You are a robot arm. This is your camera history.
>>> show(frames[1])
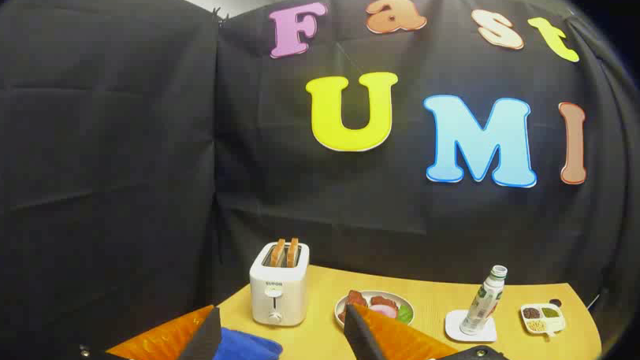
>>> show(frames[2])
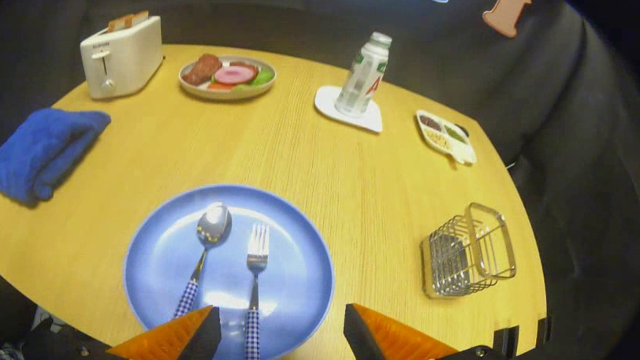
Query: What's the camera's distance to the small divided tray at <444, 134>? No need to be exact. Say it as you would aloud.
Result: fifty-seven centimetres
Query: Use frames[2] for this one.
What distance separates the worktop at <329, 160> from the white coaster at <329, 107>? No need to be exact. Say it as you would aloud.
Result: seventeen centimetres
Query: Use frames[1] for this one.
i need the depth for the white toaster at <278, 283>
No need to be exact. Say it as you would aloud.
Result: forty-eight centimetres
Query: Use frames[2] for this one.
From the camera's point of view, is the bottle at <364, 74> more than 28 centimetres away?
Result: yes
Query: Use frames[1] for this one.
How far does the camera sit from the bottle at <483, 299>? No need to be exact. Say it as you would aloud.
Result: forty-three centimetres
